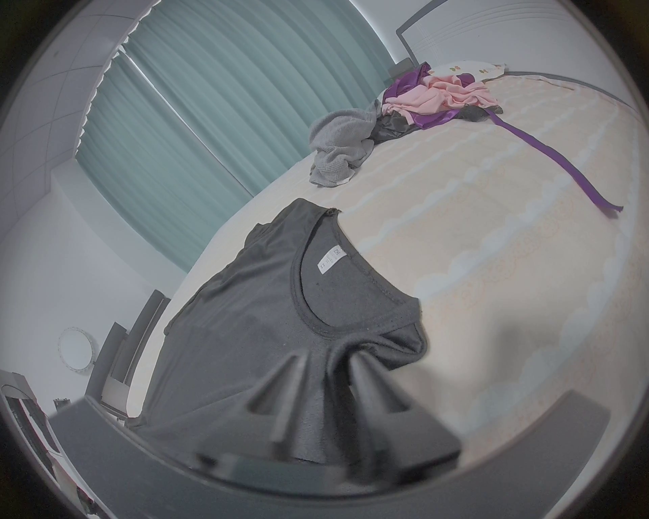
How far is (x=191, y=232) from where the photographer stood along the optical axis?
1.851 meters

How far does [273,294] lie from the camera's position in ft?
0.633

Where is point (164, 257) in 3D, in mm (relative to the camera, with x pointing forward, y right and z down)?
(2041, -2362, -29)

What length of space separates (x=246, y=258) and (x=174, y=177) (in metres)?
2.009

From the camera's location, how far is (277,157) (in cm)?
139.3

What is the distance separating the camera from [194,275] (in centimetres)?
72.3

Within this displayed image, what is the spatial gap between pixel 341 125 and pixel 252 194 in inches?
60.47

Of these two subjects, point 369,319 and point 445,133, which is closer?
point 369,319

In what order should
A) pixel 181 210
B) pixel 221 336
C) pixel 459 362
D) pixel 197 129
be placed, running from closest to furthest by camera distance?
pixel 459 362
pixel 221 336
pixel 197 129
pixel 181 210

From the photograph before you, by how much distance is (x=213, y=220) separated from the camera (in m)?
1.764

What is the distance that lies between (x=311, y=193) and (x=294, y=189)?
0.574ft

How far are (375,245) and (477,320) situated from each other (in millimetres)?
105

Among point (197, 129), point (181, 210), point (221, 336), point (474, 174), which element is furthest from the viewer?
point (181, 210)

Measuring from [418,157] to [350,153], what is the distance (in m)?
0.145

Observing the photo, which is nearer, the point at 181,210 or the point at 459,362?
the point at 459,362

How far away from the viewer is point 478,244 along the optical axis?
0.098m

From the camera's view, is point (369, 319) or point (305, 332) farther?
point (305, 332)

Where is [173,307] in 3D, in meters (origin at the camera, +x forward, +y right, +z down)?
(0.615, -0.666, 0.213)

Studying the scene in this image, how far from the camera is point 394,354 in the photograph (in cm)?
8.2

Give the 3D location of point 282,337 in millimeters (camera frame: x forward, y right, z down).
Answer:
(145, -37, 69)

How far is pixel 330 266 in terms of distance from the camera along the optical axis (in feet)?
0.563

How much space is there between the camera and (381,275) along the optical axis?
134 millimetres

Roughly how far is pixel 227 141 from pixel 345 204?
1.650m
